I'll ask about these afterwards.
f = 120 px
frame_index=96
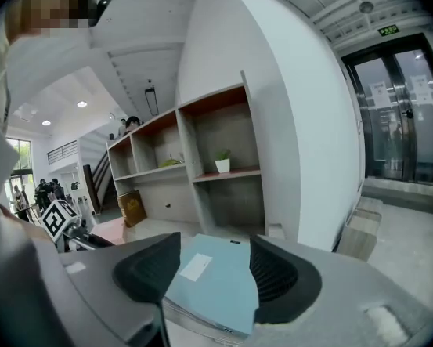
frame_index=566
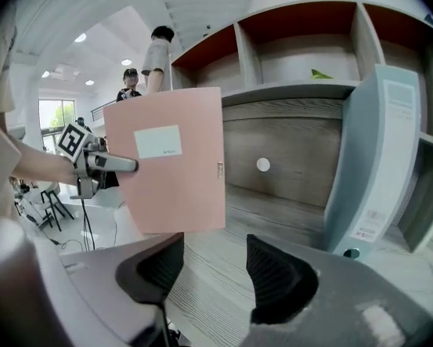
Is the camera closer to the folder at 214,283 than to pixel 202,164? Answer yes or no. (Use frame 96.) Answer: Yes
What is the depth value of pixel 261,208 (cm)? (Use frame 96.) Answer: 48.7 centimeters
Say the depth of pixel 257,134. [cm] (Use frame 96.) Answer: 32.4 centimeters
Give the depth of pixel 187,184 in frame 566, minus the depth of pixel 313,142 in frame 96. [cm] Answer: -15.6 centimeters
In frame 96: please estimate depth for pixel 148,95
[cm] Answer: 183.6 centimeters
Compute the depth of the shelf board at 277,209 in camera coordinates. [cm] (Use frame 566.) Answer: 32.4 centimeters
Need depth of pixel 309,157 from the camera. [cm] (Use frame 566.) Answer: 31.0 centimeters
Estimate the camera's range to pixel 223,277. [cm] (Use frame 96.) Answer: 22.3 centimeters
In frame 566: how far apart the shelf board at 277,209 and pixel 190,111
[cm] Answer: 33.9 centimeters
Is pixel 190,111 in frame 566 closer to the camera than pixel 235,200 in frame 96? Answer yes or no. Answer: Yes
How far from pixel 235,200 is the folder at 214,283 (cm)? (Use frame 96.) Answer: 34.7 centimeters
